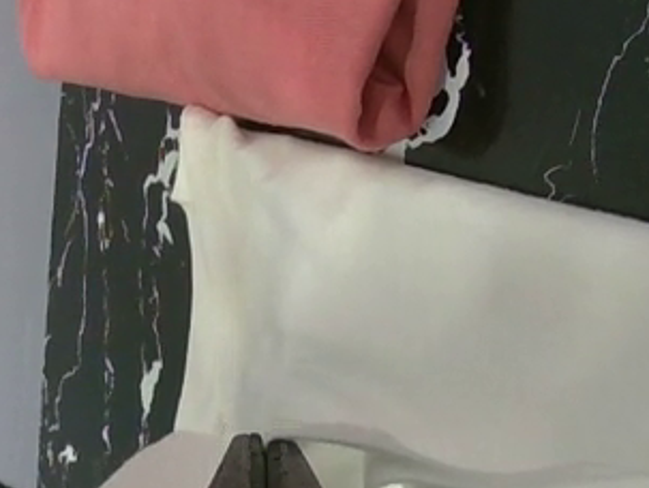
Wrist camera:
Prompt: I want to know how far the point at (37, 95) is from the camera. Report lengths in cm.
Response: 46.5 centimeters or so.

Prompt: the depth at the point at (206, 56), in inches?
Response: Estimated at 10.7 inches.

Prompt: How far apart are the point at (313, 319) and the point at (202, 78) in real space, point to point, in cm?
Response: It comes to 8.7 centimeters.

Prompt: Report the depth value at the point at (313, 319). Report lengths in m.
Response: It's roughly 0.270 meters from the lens.

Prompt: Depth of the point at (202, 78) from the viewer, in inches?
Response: The camera is 11.1 inches from the point at (202, 78).

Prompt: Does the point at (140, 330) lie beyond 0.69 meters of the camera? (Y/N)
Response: N

